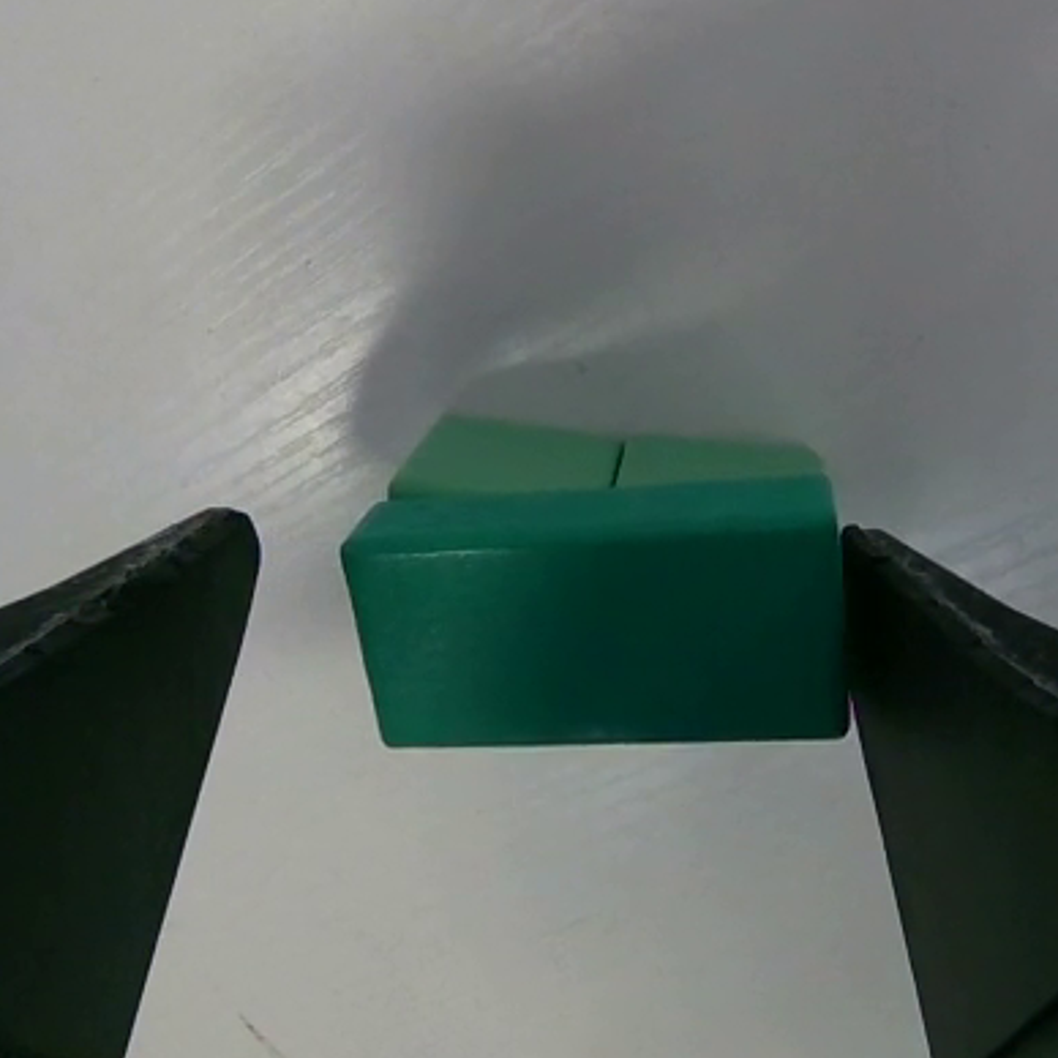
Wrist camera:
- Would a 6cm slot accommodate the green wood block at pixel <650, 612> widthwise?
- yes
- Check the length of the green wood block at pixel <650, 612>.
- 5.8cm
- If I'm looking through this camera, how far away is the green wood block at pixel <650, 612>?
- 12.6cm
